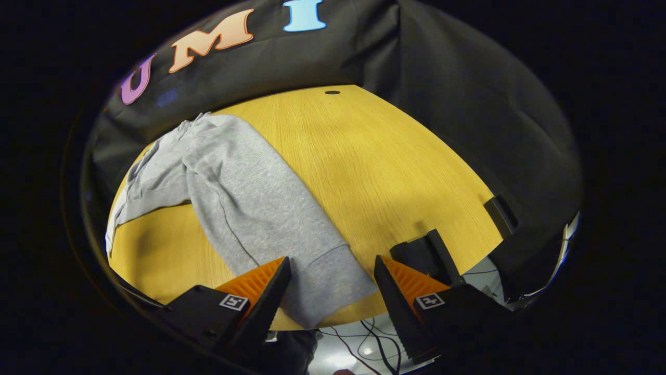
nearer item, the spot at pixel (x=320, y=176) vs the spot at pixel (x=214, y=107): the spot at pixel (x=320, y=176)
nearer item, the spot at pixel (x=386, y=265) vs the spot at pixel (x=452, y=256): the spot at pixel (x=386, y=265)
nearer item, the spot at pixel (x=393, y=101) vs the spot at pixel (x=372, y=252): the spot at pixel (x=372, y=252)
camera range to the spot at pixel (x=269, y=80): 19.5 in
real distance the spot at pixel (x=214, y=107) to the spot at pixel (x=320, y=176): 27.1 in
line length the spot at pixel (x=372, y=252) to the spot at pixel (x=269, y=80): 28.9 in
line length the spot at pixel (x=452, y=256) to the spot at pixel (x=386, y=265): 4.0 in
